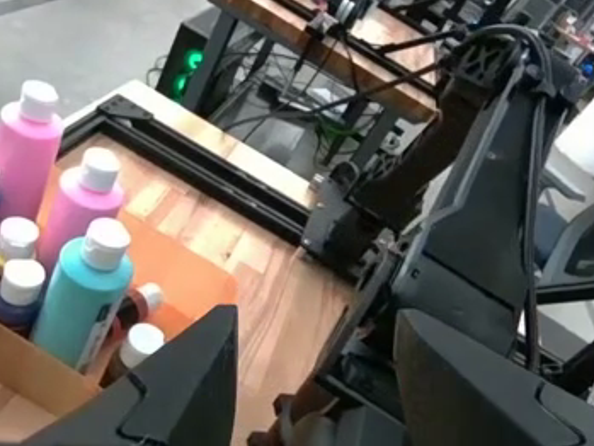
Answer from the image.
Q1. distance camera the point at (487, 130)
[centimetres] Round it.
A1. 33 centimetres

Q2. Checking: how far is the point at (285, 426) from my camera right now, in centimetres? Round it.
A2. 33 centimetres

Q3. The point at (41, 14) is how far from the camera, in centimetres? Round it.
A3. 263 centimetres

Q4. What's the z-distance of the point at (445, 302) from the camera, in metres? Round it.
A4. 0.27 metres

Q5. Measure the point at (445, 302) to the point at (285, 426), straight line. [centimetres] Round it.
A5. 13 centimetres

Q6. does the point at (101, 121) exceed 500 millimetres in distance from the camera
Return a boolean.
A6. true

